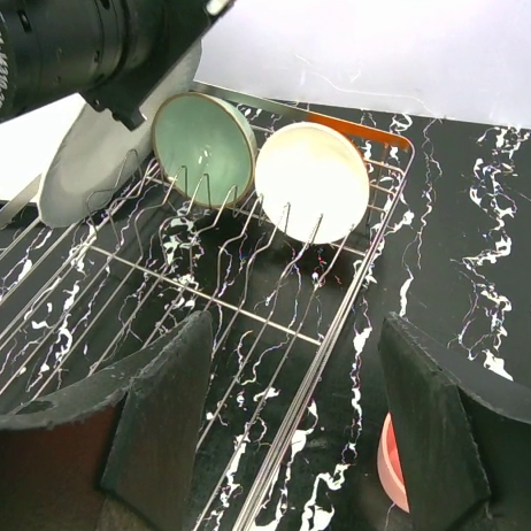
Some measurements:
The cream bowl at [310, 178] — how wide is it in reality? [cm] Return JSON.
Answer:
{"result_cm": 11.5}
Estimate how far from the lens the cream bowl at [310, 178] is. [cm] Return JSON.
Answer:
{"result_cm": 44.6}
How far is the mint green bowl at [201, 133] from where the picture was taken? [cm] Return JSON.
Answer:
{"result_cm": 45.8}
